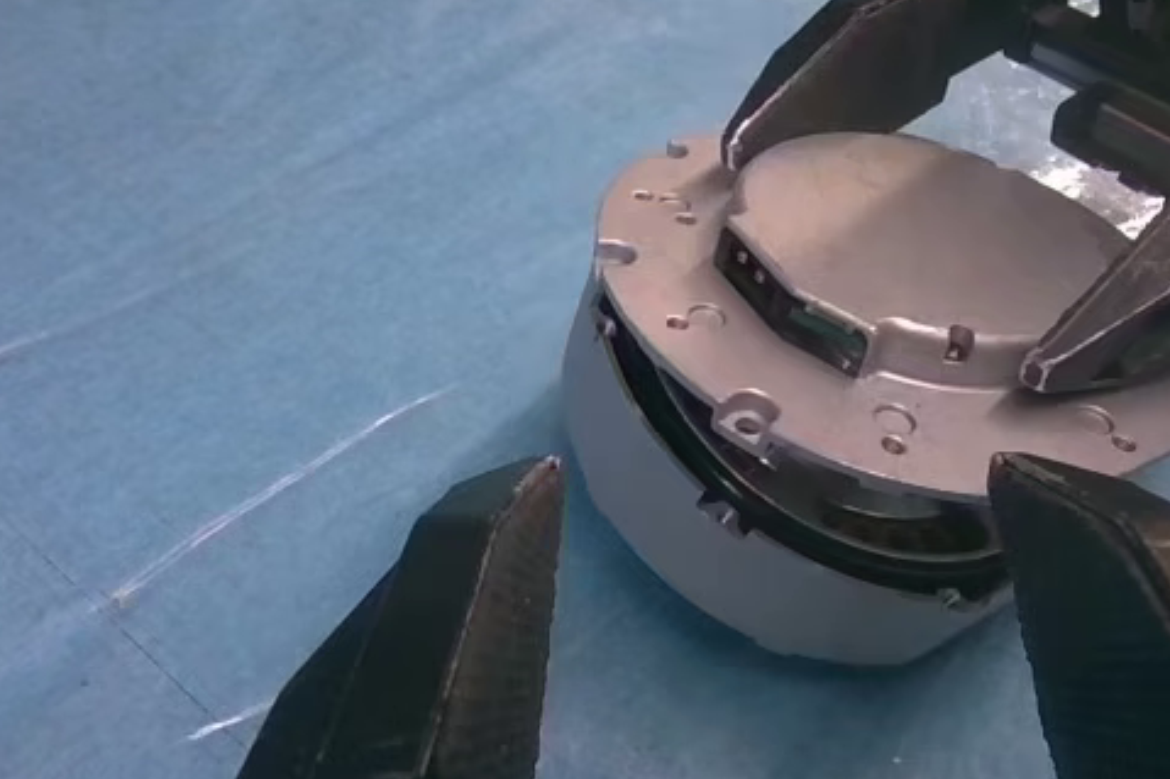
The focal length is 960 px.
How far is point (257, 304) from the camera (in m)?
0.191
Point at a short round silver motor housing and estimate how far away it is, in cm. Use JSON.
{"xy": [809, 321], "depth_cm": 12.7}
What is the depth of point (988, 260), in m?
0.138
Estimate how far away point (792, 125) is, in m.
0.156
